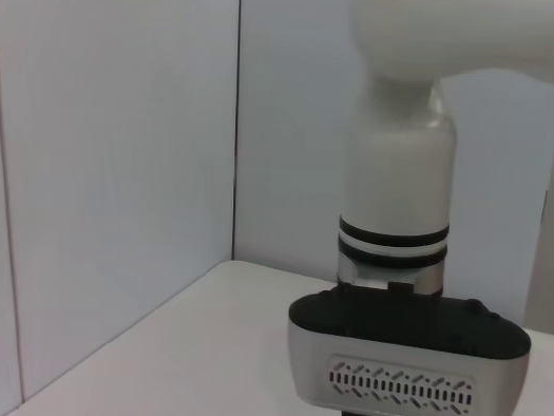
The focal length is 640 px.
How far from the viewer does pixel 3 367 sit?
0.55 m

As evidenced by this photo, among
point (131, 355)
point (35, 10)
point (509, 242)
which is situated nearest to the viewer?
point (35, 10)

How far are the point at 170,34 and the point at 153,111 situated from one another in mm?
83

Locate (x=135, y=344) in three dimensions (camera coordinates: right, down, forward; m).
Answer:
(-0.150, 0.145, 0.684)

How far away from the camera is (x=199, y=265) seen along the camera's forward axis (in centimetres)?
84.1

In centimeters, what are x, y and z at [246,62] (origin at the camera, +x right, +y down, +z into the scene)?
(-3.9, -18.4, 81.1)

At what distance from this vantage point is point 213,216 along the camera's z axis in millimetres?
847

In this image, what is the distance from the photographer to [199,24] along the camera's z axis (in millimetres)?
719

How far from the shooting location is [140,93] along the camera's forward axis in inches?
25.45

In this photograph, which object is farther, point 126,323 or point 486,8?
point 126,323

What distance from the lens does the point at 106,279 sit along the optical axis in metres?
0.66

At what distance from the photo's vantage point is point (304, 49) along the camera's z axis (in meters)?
0.78

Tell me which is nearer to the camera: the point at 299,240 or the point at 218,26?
the point at 218,26

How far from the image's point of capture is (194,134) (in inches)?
29.88

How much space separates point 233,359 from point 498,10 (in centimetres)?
47.6

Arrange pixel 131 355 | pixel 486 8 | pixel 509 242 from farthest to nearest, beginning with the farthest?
pixel 509 242 → pixel 131 355 → pixel 486 8

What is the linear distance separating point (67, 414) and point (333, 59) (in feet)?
1.59

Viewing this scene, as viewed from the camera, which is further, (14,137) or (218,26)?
(218,26)

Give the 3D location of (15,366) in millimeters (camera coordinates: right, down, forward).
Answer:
(-227, 138, 562)

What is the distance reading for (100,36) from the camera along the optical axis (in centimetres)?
57.5

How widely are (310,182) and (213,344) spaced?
0.845 feet

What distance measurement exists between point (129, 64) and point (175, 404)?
0.32m

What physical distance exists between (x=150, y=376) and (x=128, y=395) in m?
0.03
